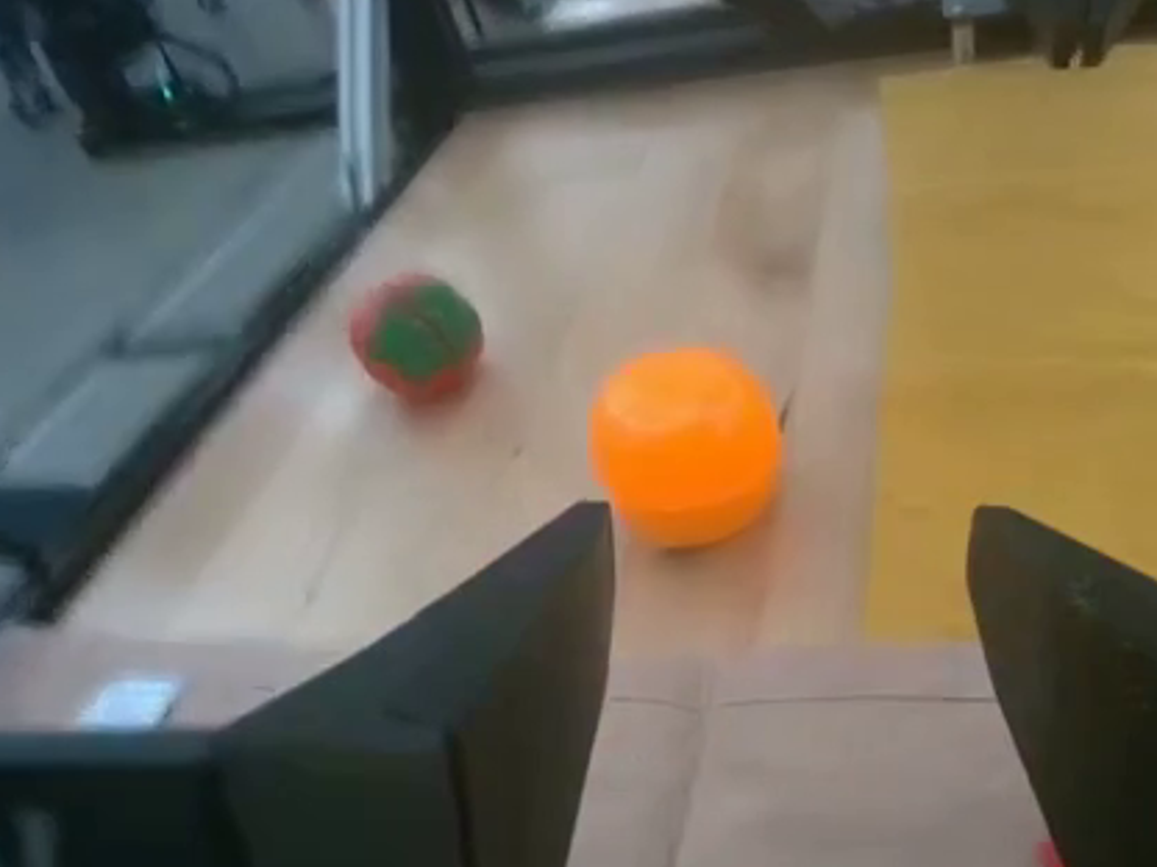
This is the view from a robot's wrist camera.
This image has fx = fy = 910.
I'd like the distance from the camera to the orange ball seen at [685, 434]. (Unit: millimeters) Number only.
236

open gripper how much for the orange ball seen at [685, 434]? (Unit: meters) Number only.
0.051

